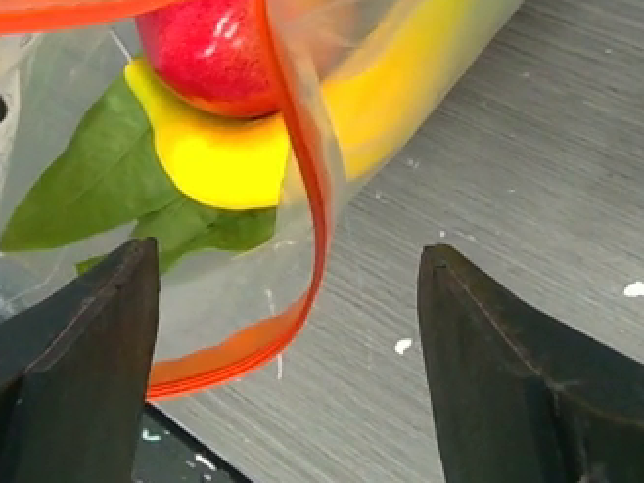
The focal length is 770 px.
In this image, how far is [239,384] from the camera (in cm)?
41.3

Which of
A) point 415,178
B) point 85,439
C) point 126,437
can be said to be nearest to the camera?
point 85,439

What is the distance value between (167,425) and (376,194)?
7.48 inches

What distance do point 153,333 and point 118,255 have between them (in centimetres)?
1.9

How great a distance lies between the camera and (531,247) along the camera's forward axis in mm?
327

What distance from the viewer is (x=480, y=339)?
101 mm

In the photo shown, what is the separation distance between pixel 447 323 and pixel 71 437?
59 mm

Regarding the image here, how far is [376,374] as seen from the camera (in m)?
0.373

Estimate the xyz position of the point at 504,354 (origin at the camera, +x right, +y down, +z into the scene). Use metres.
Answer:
(0.021, 0.013, 0.093)

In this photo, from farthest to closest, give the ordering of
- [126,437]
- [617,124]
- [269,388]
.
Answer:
[269,388] → [617,124] → [126,437]

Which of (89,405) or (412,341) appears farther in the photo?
(412,341)

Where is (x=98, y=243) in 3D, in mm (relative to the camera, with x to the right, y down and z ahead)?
(-72, 0, 246)

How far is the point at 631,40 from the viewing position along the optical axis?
29.4 centimetres

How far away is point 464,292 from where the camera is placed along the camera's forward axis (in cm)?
11.6

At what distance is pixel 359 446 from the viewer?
1.263 ft

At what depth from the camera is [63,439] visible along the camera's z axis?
0.093 m

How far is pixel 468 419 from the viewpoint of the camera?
109mm

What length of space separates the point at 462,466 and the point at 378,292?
0.250 m

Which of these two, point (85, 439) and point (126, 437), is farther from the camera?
point (126, 437)

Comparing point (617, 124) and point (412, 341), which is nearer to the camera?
point (617, 124)

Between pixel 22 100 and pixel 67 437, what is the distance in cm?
14.7

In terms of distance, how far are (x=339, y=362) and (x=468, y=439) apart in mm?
274

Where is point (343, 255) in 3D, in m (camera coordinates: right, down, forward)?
(0.010, 0.006, 0.369)
